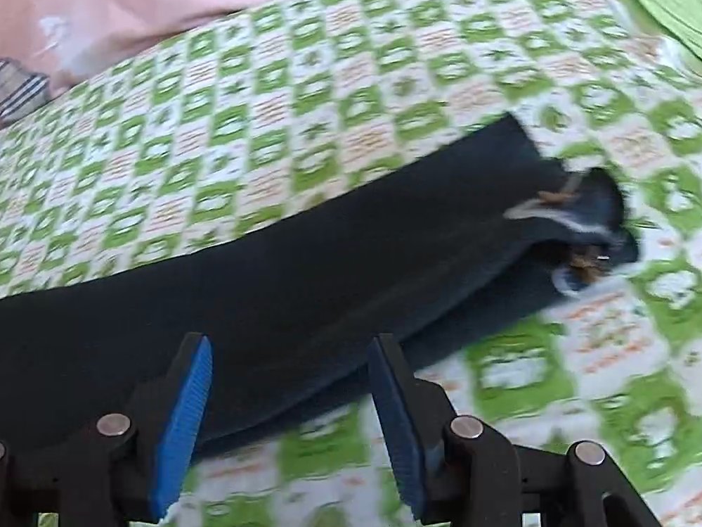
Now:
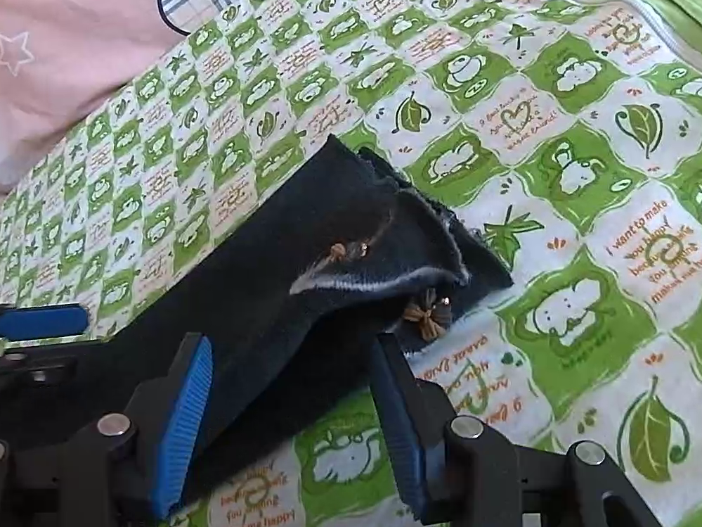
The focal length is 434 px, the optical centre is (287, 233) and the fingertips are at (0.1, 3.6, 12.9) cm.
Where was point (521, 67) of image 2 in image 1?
[642, 109]
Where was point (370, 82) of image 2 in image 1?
[514, 80]
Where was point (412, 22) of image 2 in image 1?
[547, 43]
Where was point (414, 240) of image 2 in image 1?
[598, 203]
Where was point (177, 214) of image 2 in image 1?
[293, 143]
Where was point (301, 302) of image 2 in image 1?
[514, 229]
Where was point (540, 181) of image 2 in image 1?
[654, 197]
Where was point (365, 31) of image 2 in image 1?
[502, 35]
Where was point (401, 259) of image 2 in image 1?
[590, 213]
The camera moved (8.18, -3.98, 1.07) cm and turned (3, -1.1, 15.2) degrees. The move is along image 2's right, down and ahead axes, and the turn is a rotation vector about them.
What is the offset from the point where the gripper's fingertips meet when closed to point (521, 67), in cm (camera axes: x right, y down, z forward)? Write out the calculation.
In image 1: (642, 109)
Lens distortion: too large to triangulate
Estimated depth ≈ 18.7 cm
Right of the camera ≈ 12.0 cm
Down from the camera ≈ -8.5 cm
Offset = (right, down, depth) − fingertips = (12.0, -8.5, 18.7) − (0.1, 3.6, 12.9) = (11.9, -12.1, 5.8) cm
Would the fingertips close on that exact spot? no
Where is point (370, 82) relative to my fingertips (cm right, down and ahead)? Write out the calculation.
In image 1: (514, 80)
Lens distortion: too large to triangulate
Estimated depth ≈ 25.6 cm
Right of the camera ≈ 5.2 cm
Down from the camera ≈ -9.4 cm
Offset = (right, down, depth) − fingertips = (5.2, -9.4, 25.6) − (0.1, 3.6, 12.9) = (5.1, -13.0, 12.7) cm
Would the fingertips close on that exact spot? no
